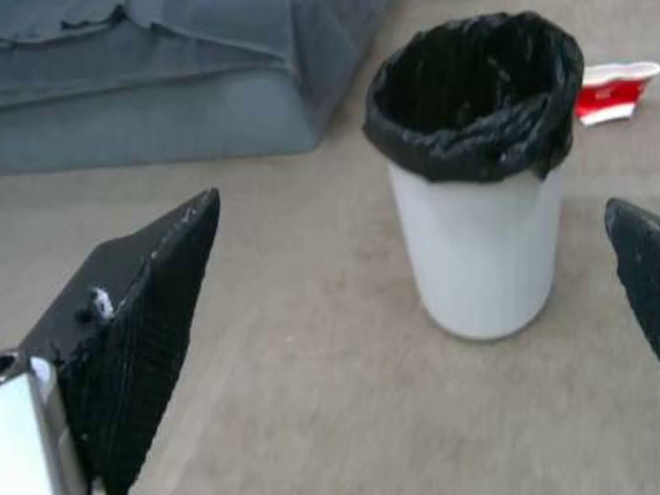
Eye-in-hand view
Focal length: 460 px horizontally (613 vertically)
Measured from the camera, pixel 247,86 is 101.4 cm away.
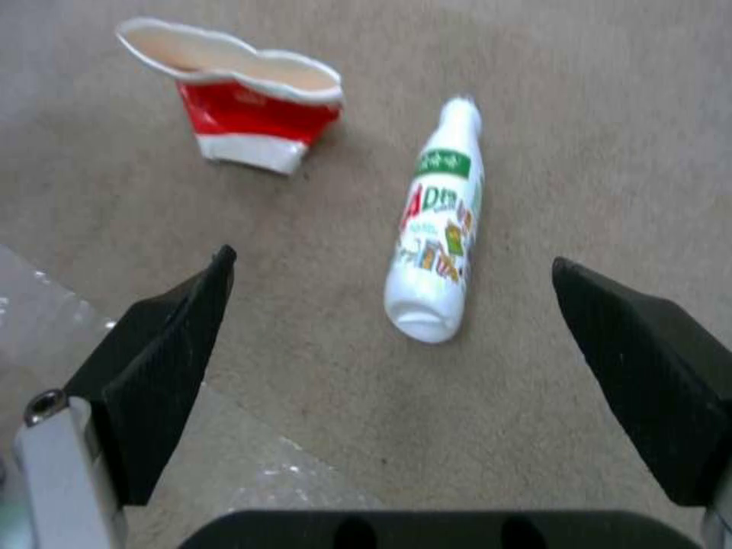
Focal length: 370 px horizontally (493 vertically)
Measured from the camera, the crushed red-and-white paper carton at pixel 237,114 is 27.6 cm away.
